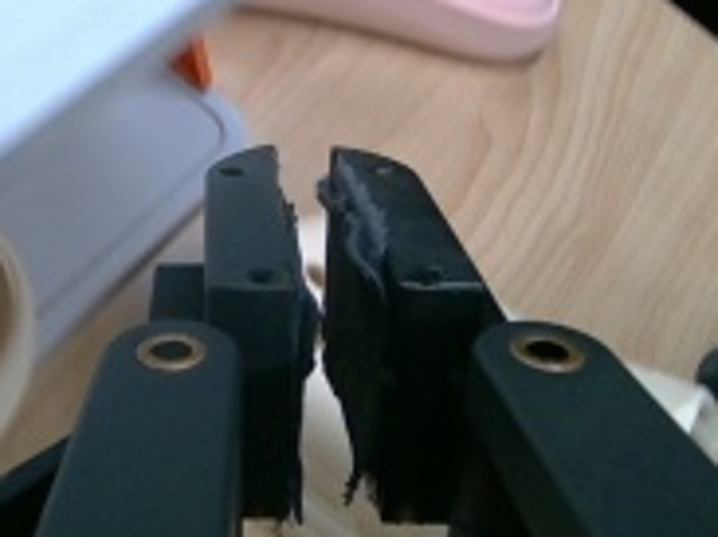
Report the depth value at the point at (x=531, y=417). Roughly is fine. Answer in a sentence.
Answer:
Relative to the camera, the point at (x=531, y=417) sits at a depth of 0.07 meters.
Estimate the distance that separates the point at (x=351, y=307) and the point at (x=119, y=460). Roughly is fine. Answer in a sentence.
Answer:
Measured point to point, the point at (x=351, y=307) and the point at (x=119, y=460) are 0.04 meters apart.
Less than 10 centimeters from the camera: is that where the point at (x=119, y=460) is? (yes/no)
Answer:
Yes
